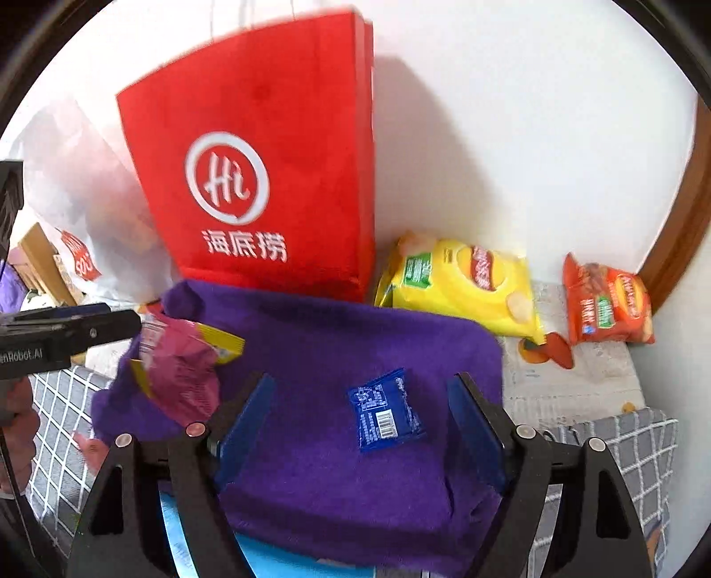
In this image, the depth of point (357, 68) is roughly 11 cm.
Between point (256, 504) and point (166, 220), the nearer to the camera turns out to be point (256, 504).
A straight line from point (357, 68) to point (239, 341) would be 23 cm long.
